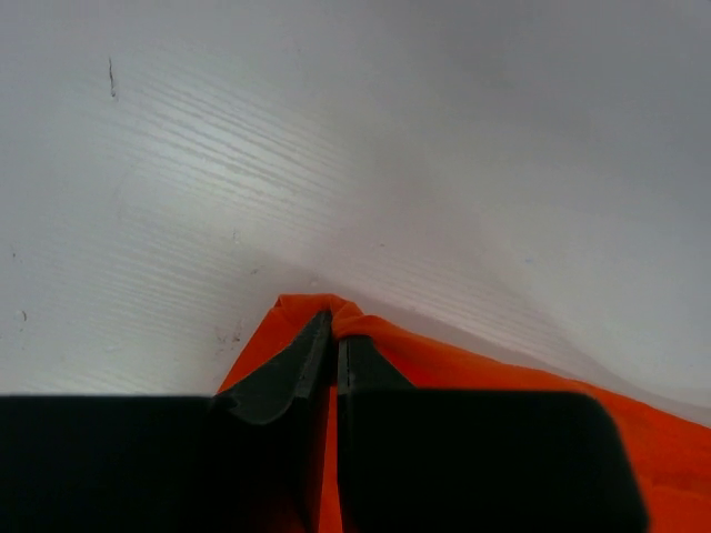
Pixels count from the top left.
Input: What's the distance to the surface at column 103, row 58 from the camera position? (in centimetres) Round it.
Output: 19 centimetres
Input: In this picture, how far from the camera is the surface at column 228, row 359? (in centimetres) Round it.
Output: 22 centimetres
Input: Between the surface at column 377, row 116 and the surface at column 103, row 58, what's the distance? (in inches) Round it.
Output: 5 inches
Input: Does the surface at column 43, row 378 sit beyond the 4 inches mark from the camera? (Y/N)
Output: Y
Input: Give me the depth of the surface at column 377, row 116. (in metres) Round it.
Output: 0.22 metres
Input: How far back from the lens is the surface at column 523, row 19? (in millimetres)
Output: 234 millimetres
